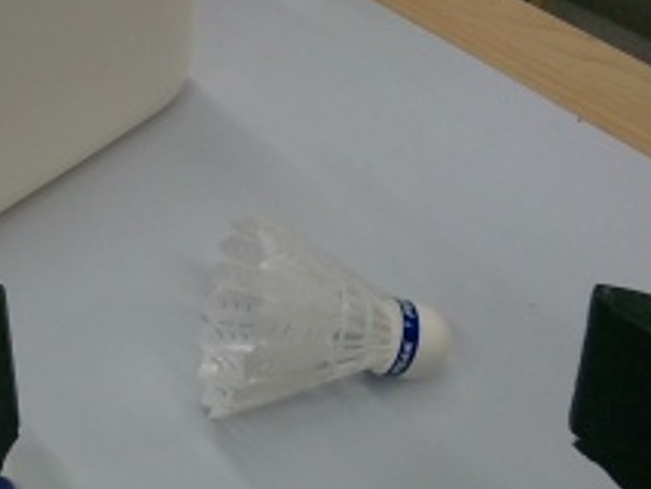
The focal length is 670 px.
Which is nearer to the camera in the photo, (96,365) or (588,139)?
(96,365)

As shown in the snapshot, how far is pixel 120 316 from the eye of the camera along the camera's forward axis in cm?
23.1

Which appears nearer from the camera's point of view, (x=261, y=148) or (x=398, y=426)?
(x=398, y=426)

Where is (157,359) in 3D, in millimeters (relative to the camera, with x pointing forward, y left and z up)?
(223, 58, -40)

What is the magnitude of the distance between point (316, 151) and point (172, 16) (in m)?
0.08

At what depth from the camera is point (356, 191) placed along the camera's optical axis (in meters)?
0.28

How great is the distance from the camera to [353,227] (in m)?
0.27

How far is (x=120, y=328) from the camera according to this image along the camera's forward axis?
22.8 centimetres

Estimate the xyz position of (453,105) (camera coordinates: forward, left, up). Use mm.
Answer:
(323, -58, 64)

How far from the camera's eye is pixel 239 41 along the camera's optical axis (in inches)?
13.09

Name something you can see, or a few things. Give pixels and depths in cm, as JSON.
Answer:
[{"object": "shuttle", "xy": [319, 325], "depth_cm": 21.2}]

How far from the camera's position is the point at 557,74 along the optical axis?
0.38 metres

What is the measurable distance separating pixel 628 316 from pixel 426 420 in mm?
146

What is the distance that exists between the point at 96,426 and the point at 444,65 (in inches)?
9.38

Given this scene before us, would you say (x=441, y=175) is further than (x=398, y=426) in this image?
Yes

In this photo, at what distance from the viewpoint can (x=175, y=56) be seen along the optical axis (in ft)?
0.89

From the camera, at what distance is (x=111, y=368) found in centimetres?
21.8

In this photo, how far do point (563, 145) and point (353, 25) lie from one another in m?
0.12
